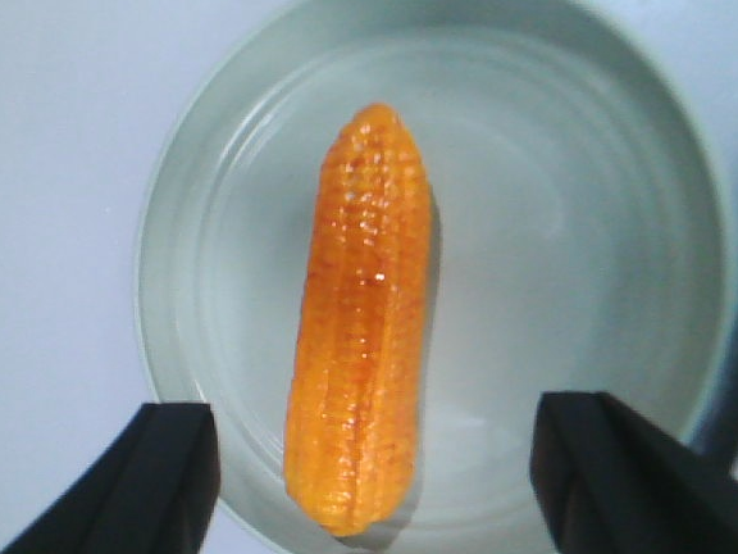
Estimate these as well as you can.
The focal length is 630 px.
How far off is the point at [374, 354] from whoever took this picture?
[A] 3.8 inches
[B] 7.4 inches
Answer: B
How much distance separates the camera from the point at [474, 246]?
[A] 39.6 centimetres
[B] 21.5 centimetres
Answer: B
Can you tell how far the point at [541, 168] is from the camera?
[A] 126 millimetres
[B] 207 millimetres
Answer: B
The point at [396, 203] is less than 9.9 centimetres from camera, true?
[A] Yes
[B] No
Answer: B
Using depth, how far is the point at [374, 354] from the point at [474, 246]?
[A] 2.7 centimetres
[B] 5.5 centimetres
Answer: B
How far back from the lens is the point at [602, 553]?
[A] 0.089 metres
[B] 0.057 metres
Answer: A
